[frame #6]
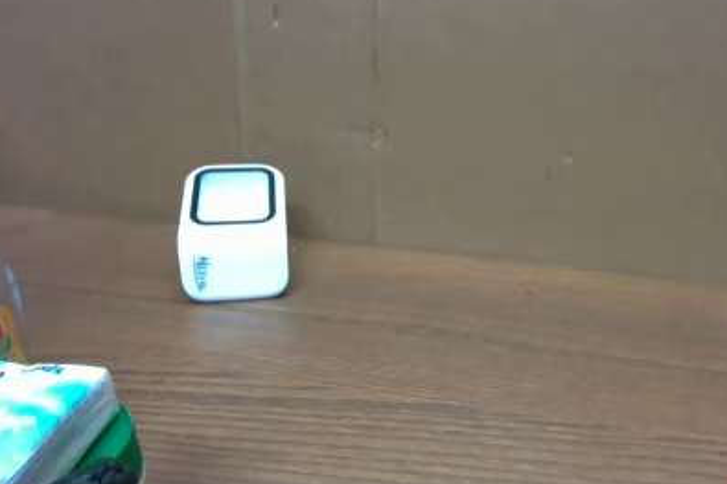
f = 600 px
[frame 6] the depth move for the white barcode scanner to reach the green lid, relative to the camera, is closer
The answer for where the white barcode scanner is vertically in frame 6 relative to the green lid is up.
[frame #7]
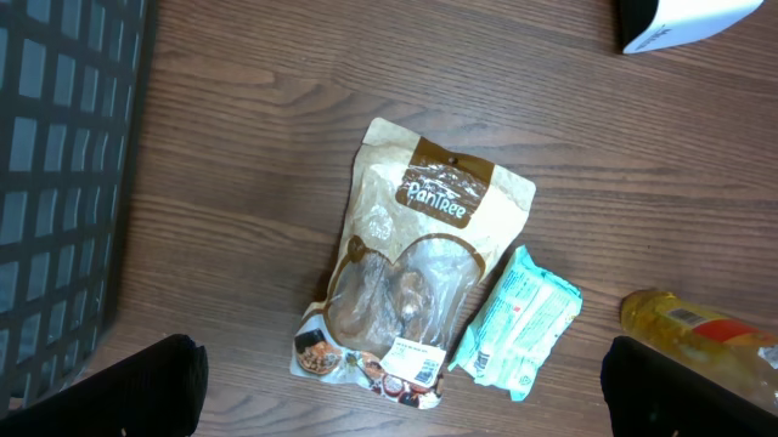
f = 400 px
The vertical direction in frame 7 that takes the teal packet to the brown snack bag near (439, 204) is up.
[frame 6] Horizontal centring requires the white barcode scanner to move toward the right.
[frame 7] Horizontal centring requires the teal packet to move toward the left.
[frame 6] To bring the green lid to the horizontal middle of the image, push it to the right.
